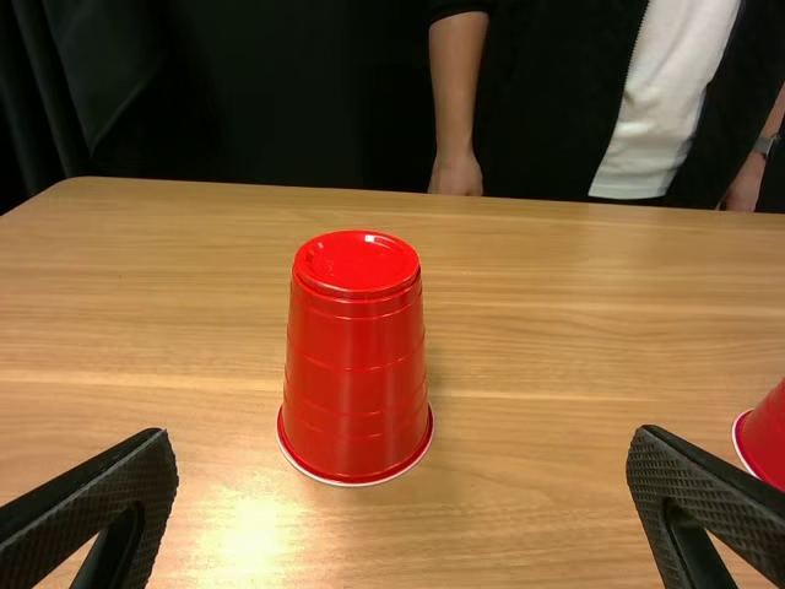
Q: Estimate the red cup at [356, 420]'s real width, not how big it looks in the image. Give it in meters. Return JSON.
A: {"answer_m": 0.070}
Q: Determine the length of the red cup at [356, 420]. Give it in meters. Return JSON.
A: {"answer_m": 0.136}
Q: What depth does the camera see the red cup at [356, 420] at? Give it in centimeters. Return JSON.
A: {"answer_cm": 24.2}
